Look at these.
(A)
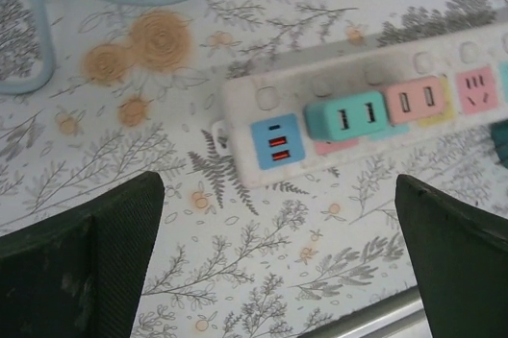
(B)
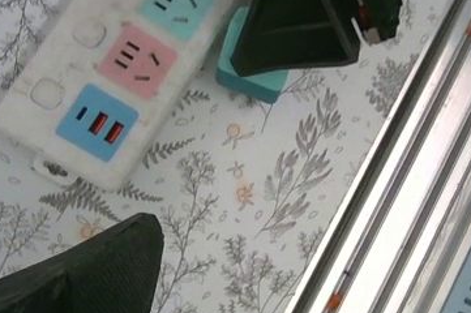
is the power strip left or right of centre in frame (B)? left
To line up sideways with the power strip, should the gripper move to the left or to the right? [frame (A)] right
